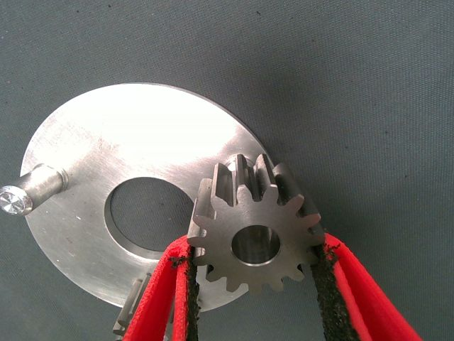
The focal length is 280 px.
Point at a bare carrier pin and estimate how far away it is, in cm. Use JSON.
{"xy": [32, 190], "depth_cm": 11.3}
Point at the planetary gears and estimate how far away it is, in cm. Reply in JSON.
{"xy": [255, 239], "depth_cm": 9.0}
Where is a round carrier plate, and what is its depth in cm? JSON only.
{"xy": [134, 170], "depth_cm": 12.9}
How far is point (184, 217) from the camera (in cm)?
14.6
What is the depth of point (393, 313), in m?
0.062
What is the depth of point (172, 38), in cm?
11.4
